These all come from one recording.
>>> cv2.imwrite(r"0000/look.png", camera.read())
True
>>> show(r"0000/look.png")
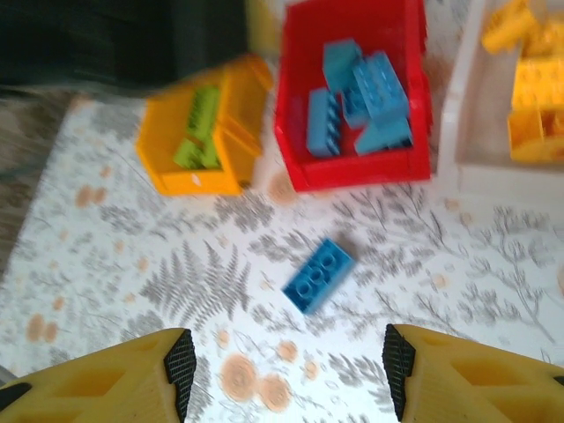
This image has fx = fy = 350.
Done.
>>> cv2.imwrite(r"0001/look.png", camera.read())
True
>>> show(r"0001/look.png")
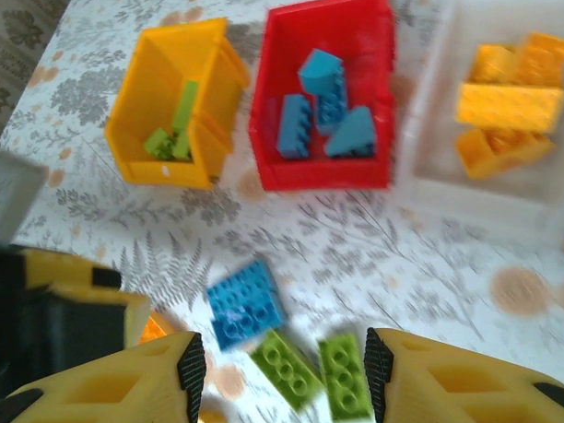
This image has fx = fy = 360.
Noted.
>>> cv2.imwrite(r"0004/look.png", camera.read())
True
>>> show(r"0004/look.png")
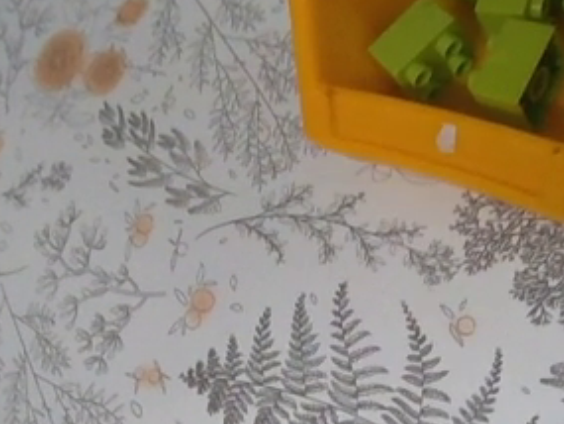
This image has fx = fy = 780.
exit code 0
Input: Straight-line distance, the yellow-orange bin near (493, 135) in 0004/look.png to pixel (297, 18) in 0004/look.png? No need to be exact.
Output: 9 cm
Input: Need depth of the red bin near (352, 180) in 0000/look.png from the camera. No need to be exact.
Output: 29 cm
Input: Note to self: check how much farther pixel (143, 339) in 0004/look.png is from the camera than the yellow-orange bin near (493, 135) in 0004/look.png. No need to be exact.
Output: 10 cm
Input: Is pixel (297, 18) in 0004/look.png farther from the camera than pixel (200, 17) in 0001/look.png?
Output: No
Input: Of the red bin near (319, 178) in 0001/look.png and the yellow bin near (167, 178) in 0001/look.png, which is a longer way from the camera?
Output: The yellow bin
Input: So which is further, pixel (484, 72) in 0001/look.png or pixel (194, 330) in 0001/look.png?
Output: Pixel (194, 330) in 0001/look.png
